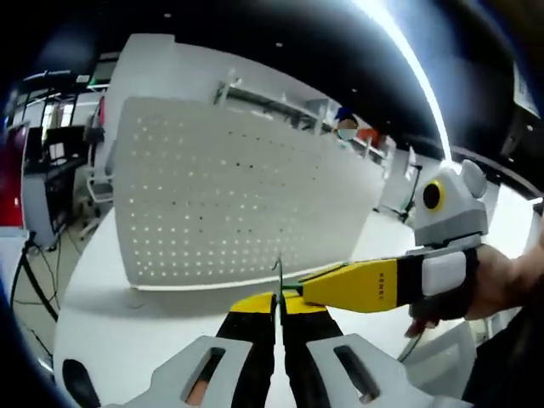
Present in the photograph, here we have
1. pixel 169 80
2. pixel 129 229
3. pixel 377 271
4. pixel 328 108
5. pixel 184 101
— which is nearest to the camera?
pixel 377 271

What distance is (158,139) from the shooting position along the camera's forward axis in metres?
0.222

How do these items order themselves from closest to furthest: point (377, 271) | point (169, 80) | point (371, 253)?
point (377, 271), point (371, 253), point (169, 80)

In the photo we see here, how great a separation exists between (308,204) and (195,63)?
2.842 m

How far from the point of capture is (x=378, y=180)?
55.7 centimetres

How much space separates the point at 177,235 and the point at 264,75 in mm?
3097

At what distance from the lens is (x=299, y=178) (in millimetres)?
380

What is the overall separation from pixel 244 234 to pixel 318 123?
8.728 feet

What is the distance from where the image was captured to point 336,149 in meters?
0.399

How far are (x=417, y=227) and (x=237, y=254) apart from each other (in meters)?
0.336

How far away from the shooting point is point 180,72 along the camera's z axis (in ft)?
5.871

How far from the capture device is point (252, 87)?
243.3cm

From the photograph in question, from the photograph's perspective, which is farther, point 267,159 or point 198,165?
point 267,159

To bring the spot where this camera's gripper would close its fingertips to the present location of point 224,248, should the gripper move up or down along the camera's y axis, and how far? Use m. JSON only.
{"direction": "down", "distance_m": 0.032}

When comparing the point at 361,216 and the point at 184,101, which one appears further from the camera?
the point at 361,216

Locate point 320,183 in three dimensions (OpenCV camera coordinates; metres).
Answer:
(0.108, -0.059, 0.416)

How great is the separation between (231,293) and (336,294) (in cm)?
36.6

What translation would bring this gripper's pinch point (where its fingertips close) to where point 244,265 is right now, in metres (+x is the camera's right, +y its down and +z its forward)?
(-0.068, 0.081, 0.273)

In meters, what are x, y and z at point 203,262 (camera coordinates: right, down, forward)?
(-0.147, 0.111, 0.342)

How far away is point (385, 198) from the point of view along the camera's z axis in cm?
462.1

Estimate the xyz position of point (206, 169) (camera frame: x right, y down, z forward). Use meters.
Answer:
(-0.113, -0.064, 0.280)

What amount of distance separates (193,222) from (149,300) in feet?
0.671

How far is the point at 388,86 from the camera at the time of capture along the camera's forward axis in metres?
2.125

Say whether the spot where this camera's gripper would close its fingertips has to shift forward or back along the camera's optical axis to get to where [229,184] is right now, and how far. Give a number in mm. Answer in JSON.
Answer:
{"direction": "forward", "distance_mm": 186}

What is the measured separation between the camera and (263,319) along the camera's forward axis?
0.075 meters

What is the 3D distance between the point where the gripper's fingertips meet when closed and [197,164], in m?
0.226

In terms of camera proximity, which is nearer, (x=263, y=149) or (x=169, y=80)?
(x=263, y=149)
